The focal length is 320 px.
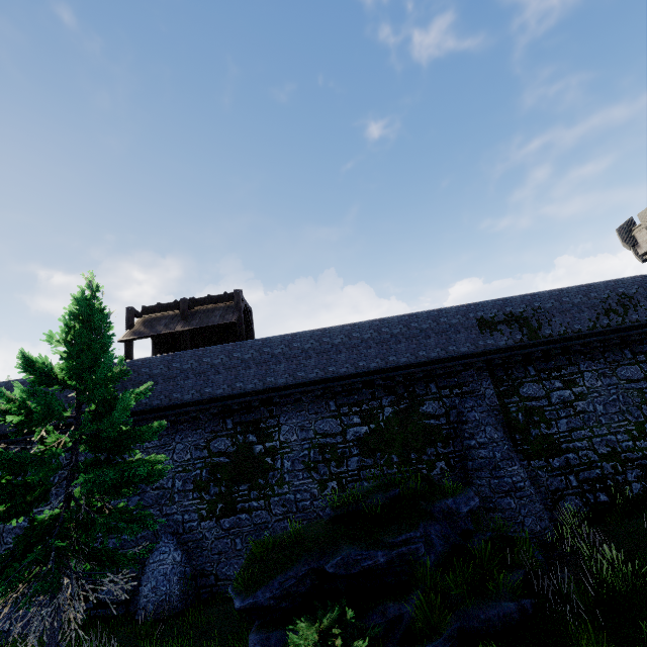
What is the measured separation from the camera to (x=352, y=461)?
1485 centimetres

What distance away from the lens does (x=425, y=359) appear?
15.8m

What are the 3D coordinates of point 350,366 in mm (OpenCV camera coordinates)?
(1304, 2091, 15742)

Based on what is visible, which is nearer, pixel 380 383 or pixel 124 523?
pixel 124 523

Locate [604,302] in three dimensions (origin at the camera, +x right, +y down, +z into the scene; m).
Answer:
(14.32, -1.06, 16.52)

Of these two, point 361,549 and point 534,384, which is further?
point 534,384

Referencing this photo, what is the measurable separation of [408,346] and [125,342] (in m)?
14.8

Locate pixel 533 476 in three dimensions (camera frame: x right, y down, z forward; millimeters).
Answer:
(9402, 6865, 14500)

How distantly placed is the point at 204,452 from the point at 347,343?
846 centimetres

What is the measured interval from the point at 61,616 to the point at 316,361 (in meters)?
14.7

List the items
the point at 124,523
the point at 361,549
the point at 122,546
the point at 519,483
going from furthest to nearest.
the point at 122,546
the point at 519,483
the point at 361,549
the point at 124,523

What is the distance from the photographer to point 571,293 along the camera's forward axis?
1670 cm

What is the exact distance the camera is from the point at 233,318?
16.9 meters

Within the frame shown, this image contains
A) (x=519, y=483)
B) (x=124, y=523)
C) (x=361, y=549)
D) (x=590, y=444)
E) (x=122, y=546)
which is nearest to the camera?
(x=124, y=523)

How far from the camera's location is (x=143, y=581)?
42.5 feet

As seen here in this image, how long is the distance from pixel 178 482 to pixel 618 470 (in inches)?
781

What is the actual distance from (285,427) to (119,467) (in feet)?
27.3

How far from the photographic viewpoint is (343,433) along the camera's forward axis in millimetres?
15250

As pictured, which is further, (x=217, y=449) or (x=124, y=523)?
(x=217, y=449)

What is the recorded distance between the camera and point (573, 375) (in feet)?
52.1

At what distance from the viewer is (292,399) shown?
1578 centimetres

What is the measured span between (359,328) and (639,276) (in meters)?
15.0

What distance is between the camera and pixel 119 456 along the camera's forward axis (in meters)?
8.35
